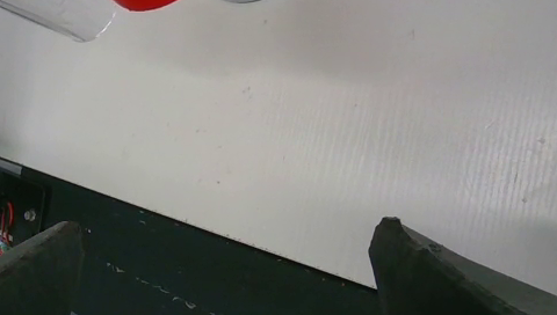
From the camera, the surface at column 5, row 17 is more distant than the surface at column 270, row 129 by 204 millimeters.
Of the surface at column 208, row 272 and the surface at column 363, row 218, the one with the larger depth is the surface at column 208, row 272.
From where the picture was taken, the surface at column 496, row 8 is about 311 millimeters away.
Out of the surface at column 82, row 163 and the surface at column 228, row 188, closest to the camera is the surface at column 228, row 188.
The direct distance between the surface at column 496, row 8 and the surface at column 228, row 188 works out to 224 millimeters.
